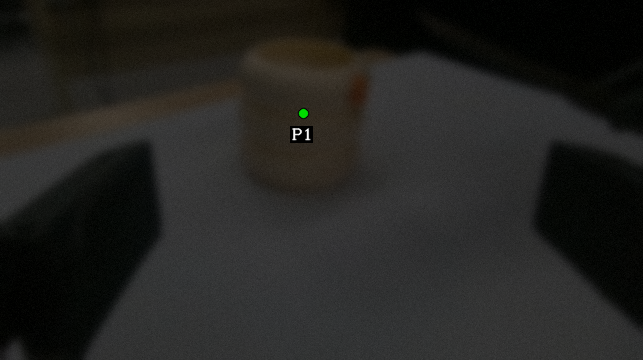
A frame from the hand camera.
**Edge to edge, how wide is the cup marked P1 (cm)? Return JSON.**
{"estimate_cm": 9.6}

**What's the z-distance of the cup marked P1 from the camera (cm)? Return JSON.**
{"estimate_cm": 27.1}

